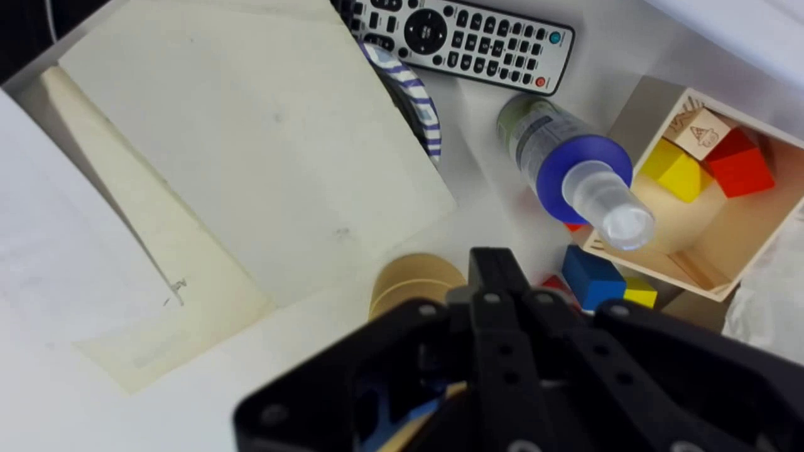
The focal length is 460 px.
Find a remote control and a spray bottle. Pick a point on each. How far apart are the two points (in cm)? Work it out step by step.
Remote control: at (477, 43), depth ≈ 33.0 cm
Spray bottle: at (553, 150), depth ≈ 26.8 cm
Gap in the image plane ≈ 9.4 cm
Depth gap = 33.0 - 26.8 = 6.2 cm
Total distance = sqrt(gap in the image plane^2 + depth gap^2) = sqrt(9.4^2 + 6.2^2) = 11.3 cm
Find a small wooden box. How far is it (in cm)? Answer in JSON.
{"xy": [665, 269], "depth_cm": 39.7}
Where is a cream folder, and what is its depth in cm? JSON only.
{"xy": [271, 138], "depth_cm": 33.0}
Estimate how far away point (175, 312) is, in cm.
39.0
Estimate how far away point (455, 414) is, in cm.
8.8
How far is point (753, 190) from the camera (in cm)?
37.7
